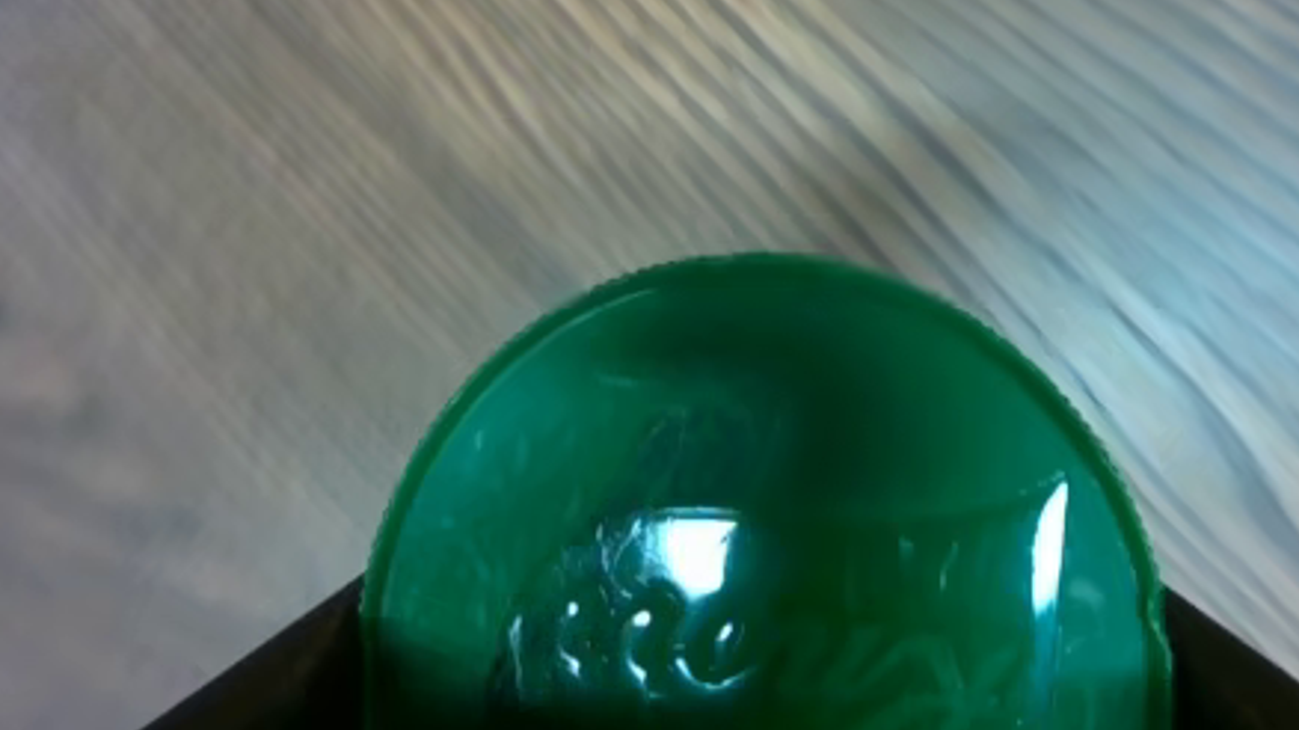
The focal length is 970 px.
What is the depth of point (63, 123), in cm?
19.8
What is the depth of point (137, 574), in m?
0.195
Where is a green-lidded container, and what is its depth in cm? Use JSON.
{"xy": [763, 571], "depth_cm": 7.4}
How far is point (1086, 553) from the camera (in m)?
0.074
